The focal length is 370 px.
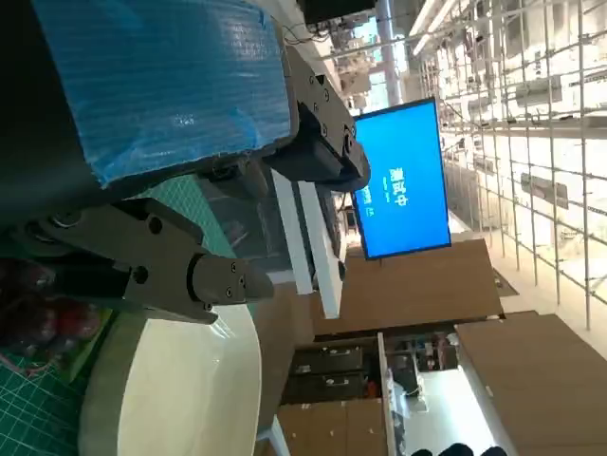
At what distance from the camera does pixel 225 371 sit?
1.516 feet

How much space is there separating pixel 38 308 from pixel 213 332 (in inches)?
10.81

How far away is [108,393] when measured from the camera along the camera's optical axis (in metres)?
0.26

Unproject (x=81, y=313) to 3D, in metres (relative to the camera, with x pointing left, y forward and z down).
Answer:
(0.130, 0.216, 0.048)

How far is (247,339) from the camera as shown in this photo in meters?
0.46

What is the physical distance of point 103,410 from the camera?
0.25 metres

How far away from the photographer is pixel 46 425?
0.25 meters

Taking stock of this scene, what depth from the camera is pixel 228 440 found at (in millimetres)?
419

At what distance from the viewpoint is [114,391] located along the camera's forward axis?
257mm

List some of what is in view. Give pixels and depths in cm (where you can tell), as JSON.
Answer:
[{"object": "grapes", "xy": [33, 319], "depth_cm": 19.8}, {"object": "plate", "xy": [181, 389]}]

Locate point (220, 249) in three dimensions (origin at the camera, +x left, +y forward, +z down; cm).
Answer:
(12.3, 56.2, 2.9)

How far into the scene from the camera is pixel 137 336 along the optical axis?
279 millimetres
